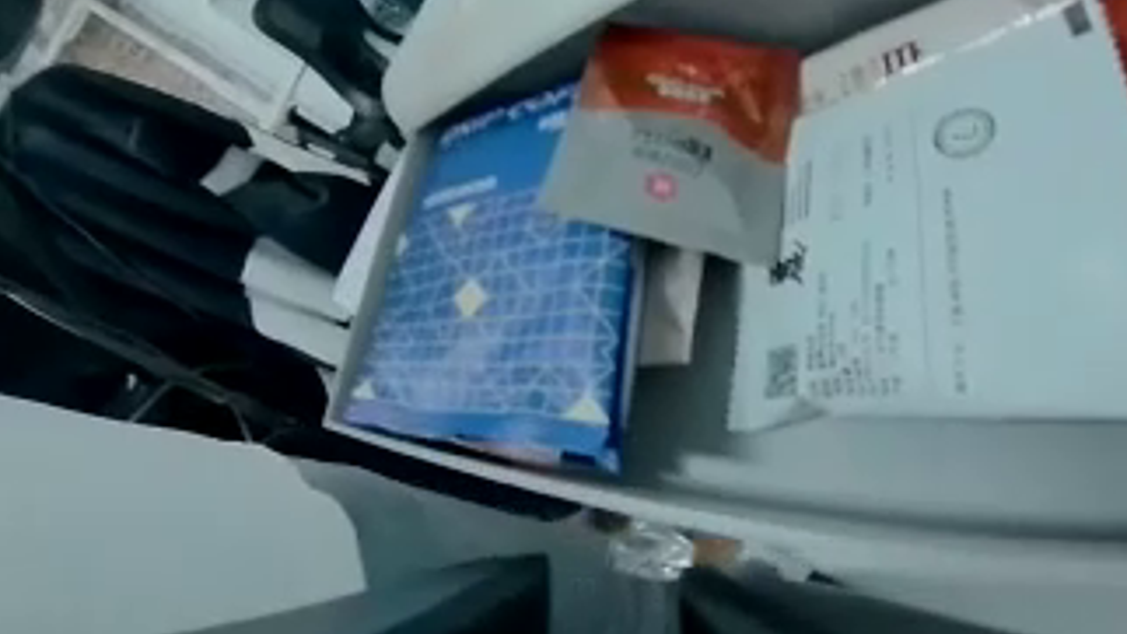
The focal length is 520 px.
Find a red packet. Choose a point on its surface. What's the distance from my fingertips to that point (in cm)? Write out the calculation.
Where the fingertips would meet: at (584, 551), depth: about 10.7 cm
Red packet: at (680, 138), depth: about 12.8 cm
Forward = object depth - fingertip depth = 12.8 - 10.7 = 2.1 cm
Right of the fingertips: about 2.3 cm
Down from the fingertips: about -9.4 cm
Total distance = sqrt(forward^2 + right^2 + down^2) = sqrt(2.1^2 + 2.3^2 + (-9.4)^2) = 9.9 cm
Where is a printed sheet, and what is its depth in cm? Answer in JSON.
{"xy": [974, 243], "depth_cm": 8.6}
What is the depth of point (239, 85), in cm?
310.1
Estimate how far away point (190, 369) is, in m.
0.390
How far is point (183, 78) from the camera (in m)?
2.866
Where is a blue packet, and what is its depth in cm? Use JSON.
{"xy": [505, 274], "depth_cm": 14.6}
